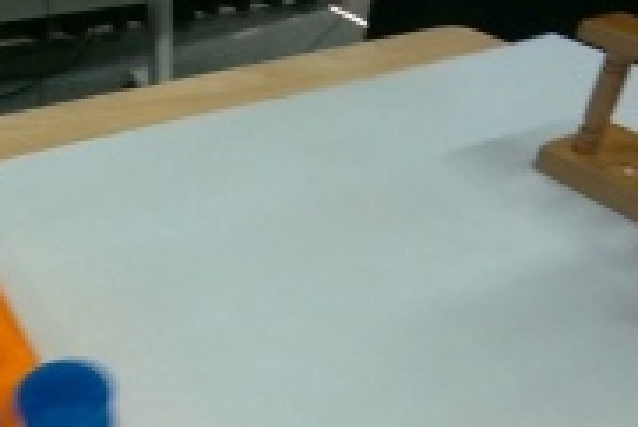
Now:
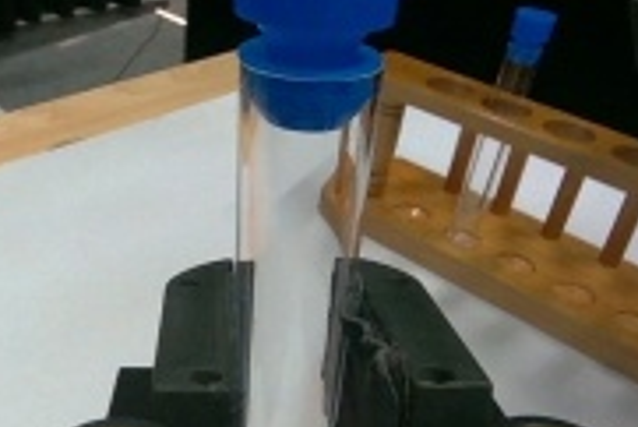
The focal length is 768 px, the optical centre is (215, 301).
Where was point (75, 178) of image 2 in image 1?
[299, 122]
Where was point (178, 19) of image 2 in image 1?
[351, 15]
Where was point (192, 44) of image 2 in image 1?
[376, 29]
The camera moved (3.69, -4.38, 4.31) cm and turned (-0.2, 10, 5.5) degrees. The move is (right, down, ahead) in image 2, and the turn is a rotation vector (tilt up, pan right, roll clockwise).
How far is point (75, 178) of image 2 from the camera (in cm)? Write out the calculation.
Same point in image 1: (299, 122)
Lens distortion: small
With the camera's turn undone = (299, 122) rotated by (0.2, -10, -5.5) degrees = (147, 119)
Shift in x = 147 − 75 = 72 px
Pixels from centre = 147 − 215 = -68 px
Depth = (focal length × move right − pixels from centre × move ahead) / shift = (768 × 3.69 − (-68) × 4.31) / 72 = (2833.92 − (-293.08)) / 72 = 3127 / 72 = 43.4 cm
